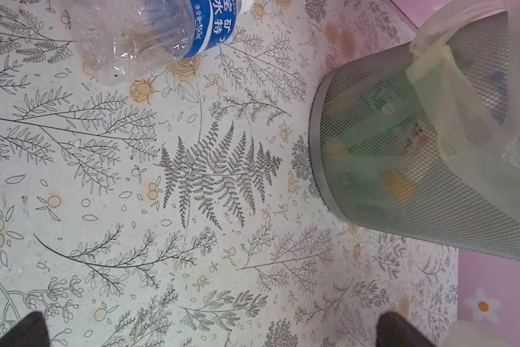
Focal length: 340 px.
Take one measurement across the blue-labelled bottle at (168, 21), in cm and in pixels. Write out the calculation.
Real size ≈ 15.9 cm
Edges: (77, 44), (253, 0)
Apparent size = √((253 - 77)² + (44 - 0)²) = 181 px
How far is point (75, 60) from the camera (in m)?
0.26
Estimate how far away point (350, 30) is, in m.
0.50
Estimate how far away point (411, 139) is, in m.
0.33
